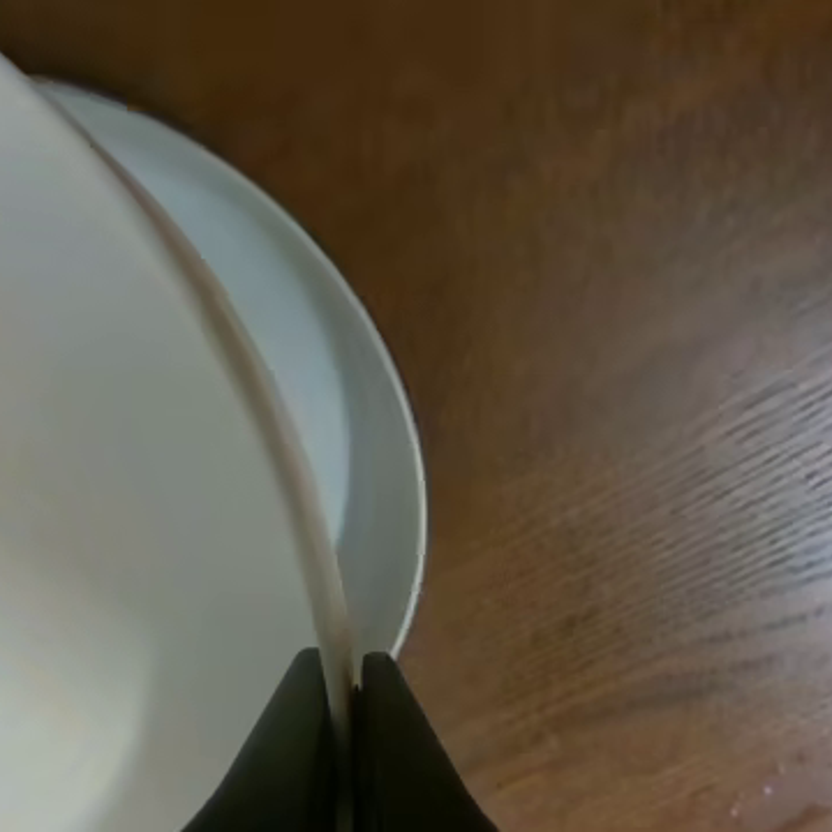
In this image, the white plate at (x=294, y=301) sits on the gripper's left.
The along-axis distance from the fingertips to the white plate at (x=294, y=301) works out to 9.8 cm.
